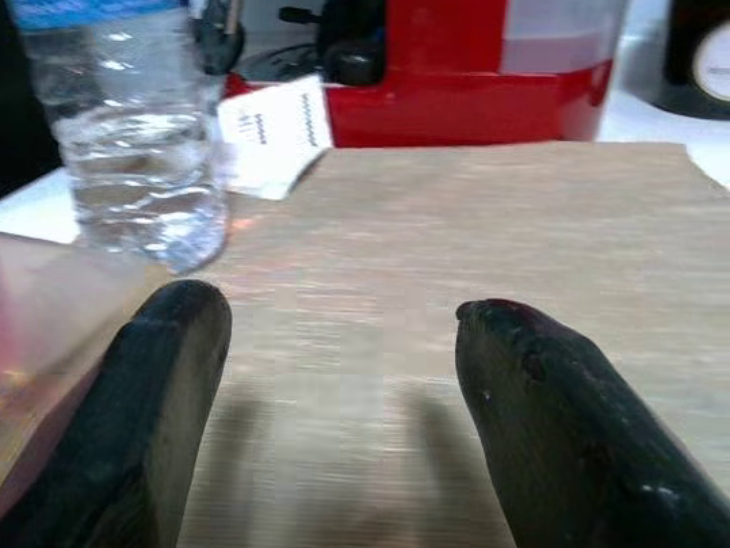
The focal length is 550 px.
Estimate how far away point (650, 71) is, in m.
0.451
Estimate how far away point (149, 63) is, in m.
0.193
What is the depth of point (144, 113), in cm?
20.0
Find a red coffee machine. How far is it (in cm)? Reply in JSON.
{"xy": [496, 34], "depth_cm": 30.6}
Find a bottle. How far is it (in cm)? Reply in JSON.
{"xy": [99, 7], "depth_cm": 17.6}
